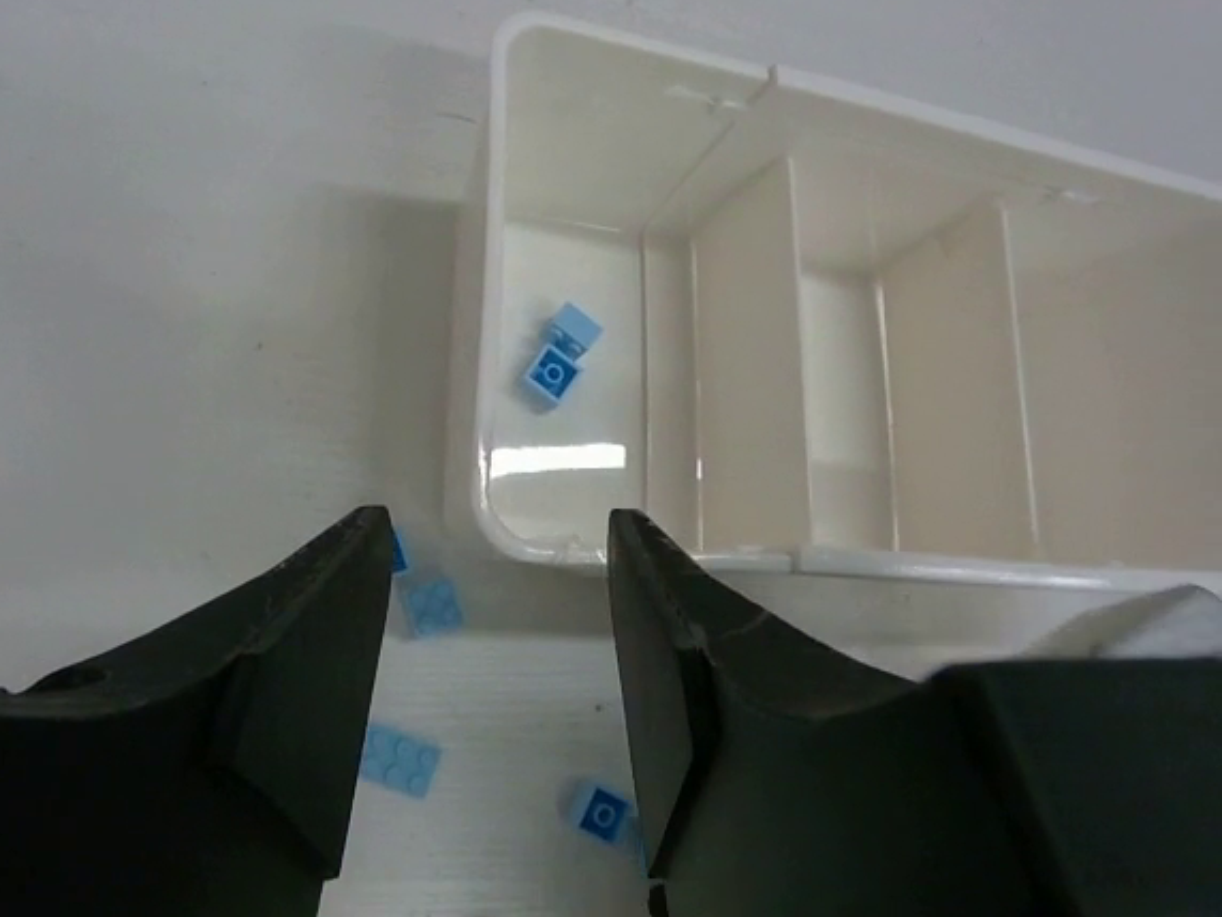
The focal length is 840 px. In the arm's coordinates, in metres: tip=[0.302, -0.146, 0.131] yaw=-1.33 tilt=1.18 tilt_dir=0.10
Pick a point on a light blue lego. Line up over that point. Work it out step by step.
Light blue lego: pixel (573, 332)
Spot straight below the gripper: (464, 550)
Error right in the picture ≈ 0.052 m
Error up in the picture ≈ 0.083 m
Picture right, in the arm's axes = (cos(yaw), sin(yaw)) = (cos(-1.33), sin(-1.33)) = (0.238, -0.971)
Picture up, in the arm's axes = (-sin(yaw), cos(yaw)) = (0.971, 0.238)
Move = error right · picture right + error up · picture up = 0.052 · (0.238, -0.971) + 0.083 · (0.971, 0.238) = (0.093, -0.031) m
Target = tip + move = (0.302, -0.146) + (0.093, -0.031) = (0.395, -0.177) m
Distance to move = √(0.093² + (-0.031)²) = 0.098 m
Lined up before moving (within 0.02 m)? 0.098 ≥ 0.02, so no
